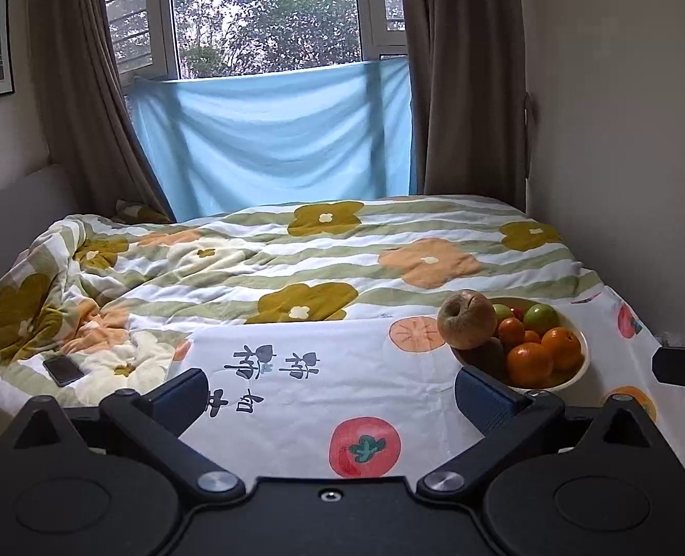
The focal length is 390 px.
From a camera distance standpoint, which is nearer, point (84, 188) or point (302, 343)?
point (302, 343)

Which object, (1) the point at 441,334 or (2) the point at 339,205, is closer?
(1) the point at 441,334

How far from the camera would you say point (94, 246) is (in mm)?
1256

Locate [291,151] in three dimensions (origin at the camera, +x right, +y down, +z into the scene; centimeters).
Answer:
(-23.7, -59.2, 172.0)

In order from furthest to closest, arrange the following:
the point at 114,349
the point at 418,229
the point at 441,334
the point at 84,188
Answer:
1. the point at 84,188
2. the point at 418,229
3. the point at 114,349
4. the point at 441,334

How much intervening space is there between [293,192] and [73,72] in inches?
49.60

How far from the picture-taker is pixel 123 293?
1.08 metres

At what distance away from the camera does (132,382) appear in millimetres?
742

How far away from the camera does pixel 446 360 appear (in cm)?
49.5

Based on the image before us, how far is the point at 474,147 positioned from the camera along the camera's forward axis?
1.59 metres

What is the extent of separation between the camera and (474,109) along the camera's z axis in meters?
1.50

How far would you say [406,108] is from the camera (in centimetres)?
166.3

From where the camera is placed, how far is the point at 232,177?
5.736 feet

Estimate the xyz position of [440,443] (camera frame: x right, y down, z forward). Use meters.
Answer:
(0.107, 0.180, 0.383)

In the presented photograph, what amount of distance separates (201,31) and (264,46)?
31.6cm

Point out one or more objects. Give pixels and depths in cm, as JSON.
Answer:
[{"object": "printed white cloth", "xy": [317, 391], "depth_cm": 46.6}, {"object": "phone", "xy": [63, 370], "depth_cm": 76.7}]

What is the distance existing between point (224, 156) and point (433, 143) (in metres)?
0.96

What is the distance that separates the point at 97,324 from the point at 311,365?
790 millimetres
